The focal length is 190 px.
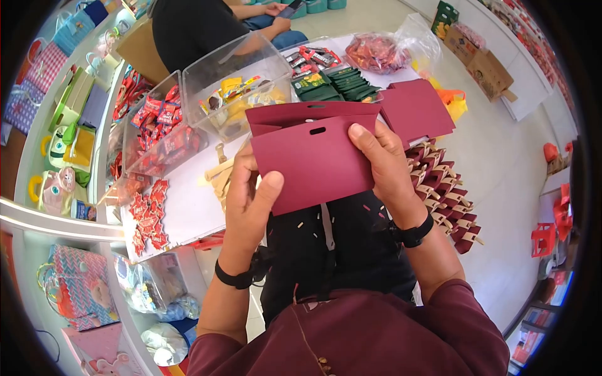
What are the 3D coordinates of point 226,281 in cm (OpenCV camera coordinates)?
(-9.6, 14.5, 25.9)

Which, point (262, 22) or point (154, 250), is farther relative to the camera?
point (262, 22)

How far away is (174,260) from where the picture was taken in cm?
78.3

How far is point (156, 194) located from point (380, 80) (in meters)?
0.779

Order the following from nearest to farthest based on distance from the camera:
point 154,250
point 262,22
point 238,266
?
point 238,266, point 154,250, point 262,22

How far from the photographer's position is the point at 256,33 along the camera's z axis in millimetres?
415

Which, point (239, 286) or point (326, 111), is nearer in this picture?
point (326, 111)

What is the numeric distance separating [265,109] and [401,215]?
9.11 inches

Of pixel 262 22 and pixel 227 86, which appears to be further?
pixel 262 22

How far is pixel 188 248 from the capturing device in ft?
2.931

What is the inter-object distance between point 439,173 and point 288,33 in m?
0.917

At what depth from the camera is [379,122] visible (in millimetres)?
219

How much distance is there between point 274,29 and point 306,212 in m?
0.677

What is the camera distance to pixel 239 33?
16.19 inches

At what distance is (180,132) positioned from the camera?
0.446 meters

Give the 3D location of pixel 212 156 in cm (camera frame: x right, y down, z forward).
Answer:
(-21.6, -8.4, 50.9)

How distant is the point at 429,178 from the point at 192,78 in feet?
3.512

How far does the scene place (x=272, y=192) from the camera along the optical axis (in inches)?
8.61

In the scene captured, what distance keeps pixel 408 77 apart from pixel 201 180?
2.342ft

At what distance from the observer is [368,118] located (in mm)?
211

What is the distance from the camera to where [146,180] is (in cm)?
50.4

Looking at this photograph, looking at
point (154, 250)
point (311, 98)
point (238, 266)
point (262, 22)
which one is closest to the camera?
point (238, 266)

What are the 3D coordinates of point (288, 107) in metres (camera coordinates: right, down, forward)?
(-0.001, -0.086, 0.199)
